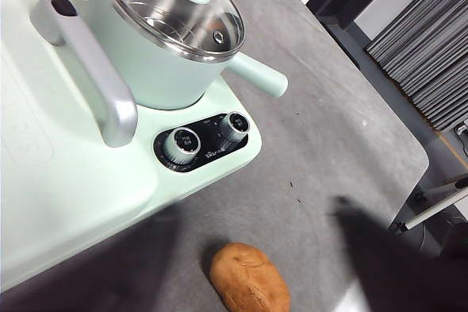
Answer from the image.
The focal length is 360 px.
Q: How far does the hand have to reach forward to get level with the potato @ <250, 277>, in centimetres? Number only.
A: 17.8
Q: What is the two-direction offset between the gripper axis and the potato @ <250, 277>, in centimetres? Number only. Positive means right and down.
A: [-1.1, 20.1]
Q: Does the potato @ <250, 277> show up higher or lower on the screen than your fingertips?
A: lower
